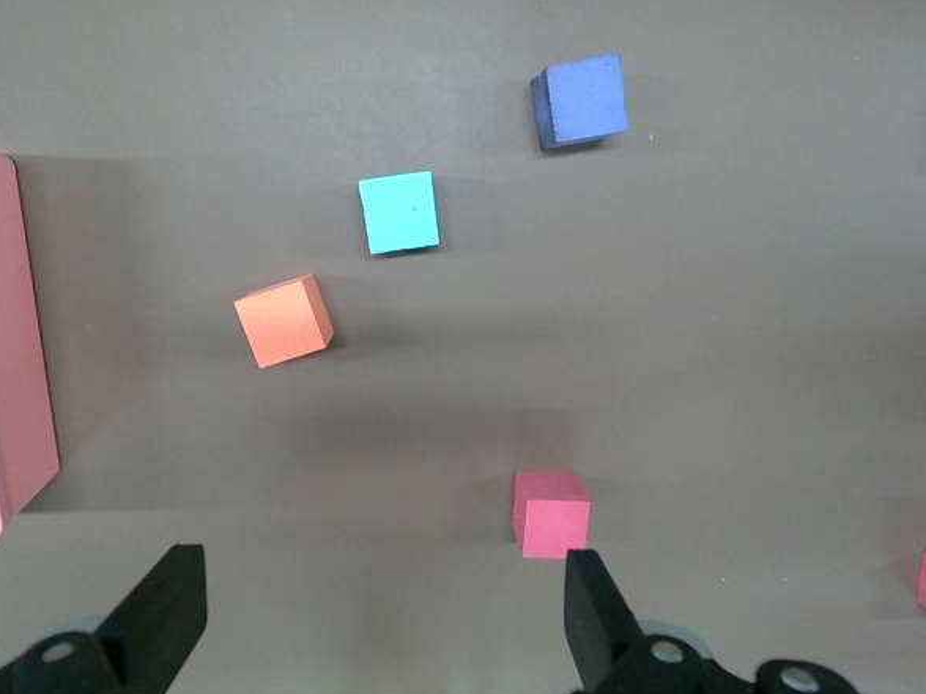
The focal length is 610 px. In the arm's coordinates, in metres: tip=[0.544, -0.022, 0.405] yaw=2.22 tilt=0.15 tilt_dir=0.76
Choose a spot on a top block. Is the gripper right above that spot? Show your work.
Top block: at (577, 95)
Going straight down, the gripper lands at: (407, 293)
Gap right in the picture ≈ 0.138 m
Gap up in the picture ≈ 0.163 m
Picture right, in the arm's axes = (cos(yaw), sin(yaw)) = (cos(2.22), sin(2.22)) = (-0.605, 0.797)
Picture up, in the arm's axes = (-sin(yaw), cos(yaw)) = (-0.797, -0.605)
Move = gap right × picture right + gap up × picture up = 0.138 × (-0.605, 0.797) + 0.163 × (-0.797, -0.605) = (-0.213, 0.011) m
New position = tip + move = (0.544, -0.022) + (-0.213, 0.011) = (0.331, -0.011) m
Length of the move = √((-0.213)² + 0.011²) = 0.213 m
Lined up (within 0.02 m)? 0.213 ≥ 0.02, so no
